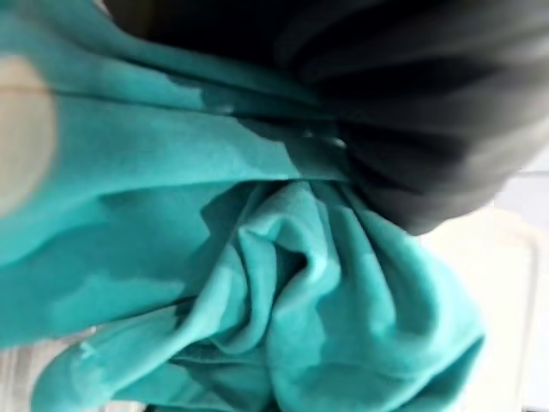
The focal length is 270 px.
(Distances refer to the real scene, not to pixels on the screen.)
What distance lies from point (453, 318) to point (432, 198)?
3.3cm

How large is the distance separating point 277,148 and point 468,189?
50 mm

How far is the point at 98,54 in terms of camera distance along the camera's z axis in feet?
0.227

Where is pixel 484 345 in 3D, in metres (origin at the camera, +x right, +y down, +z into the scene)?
(0.062, 0.038, 0.081)

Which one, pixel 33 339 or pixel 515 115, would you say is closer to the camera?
pixel 515 115

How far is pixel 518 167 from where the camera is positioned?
63mm

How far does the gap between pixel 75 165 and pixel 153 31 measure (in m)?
0.042

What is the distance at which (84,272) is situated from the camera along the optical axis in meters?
0.076

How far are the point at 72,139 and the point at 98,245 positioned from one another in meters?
0.029

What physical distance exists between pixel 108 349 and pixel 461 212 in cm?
10.2

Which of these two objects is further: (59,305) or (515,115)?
(59,305)

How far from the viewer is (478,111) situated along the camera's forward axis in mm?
50

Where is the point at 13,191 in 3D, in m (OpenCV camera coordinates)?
(-0.065, -0.007, 0.065)

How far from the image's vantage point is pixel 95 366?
6.8 cm

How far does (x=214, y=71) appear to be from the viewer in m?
0.071

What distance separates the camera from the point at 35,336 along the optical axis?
0.235ft

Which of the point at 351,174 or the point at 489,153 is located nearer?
the point at 489,153

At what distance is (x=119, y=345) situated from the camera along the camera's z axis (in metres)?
0.071

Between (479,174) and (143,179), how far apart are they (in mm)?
81

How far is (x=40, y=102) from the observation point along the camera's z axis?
0.066 meters

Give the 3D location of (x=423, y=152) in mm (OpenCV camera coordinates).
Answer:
(32, -16, 61)
